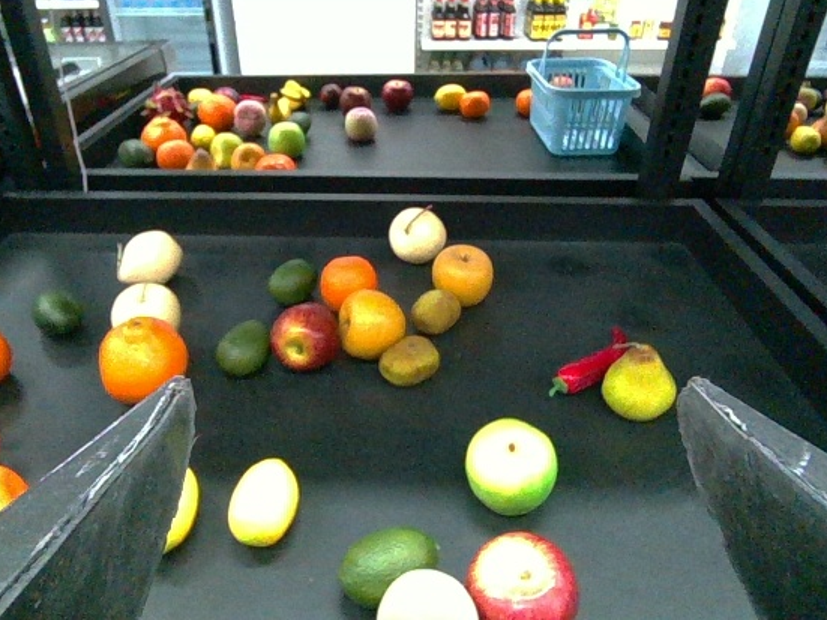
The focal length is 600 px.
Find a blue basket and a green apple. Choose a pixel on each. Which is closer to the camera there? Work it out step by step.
Blue basket: at (578, 117), depth ≈ 134.1 cm
Green apple: at (511, 455), depth ≈ 53.8 cm
Comparison: 53.8 < 134.1
Answer: green apple
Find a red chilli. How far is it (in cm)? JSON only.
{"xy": [578, 376], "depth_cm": 68.4}
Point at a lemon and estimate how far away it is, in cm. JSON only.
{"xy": [448, 98], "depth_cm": 165.4}
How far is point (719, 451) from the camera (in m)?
0.09
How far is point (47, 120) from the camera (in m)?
0.98
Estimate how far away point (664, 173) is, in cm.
100.7
